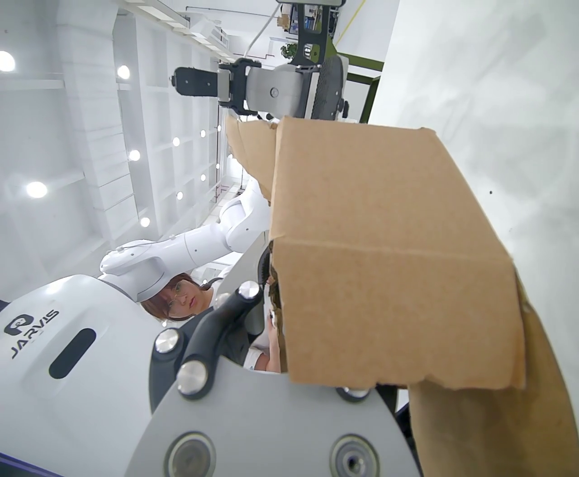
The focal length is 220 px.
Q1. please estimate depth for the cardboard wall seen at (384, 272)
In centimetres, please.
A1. 5.7 centimetres

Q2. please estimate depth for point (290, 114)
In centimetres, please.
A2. 20.4 centimetres

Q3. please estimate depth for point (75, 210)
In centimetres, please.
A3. 348.4 centimetres

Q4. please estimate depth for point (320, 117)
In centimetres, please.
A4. 15.9 centimetres

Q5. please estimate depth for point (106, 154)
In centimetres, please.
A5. 368.3 centimetres

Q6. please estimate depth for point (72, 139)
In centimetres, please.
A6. 327.9 centimetres

